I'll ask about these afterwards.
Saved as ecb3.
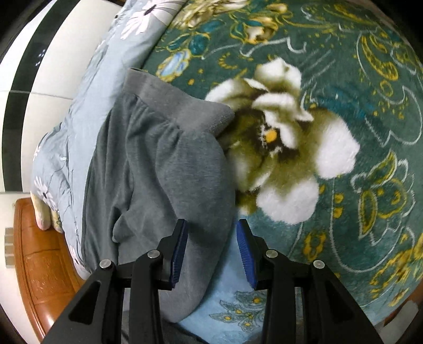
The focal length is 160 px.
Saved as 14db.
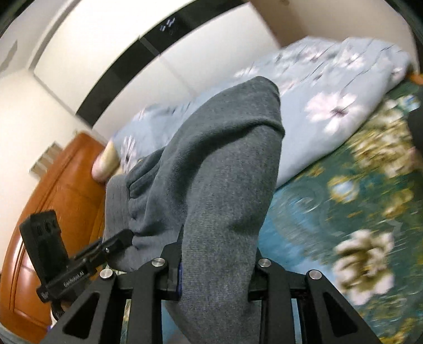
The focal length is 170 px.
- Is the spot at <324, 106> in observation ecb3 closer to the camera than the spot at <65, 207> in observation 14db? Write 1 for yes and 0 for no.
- 1
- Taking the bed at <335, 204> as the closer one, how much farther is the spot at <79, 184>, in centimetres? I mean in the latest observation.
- About 65.9 cm
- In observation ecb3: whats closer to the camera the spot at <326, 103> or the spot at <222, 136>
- The spot at <326, 103>
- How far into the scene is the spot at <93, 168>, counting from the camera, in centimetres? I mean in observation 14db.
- About 110.0 cm
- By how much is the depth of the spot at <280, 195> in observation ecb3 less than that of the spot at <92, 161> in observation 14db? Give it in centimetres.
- 107.2 cm
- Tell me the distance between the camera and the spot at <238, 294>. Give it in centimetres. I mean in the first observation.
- About 14.6 cm
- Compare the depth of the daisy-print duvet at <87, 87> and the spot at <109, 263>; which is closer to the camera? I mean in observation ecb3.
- The spot at <109, 263>
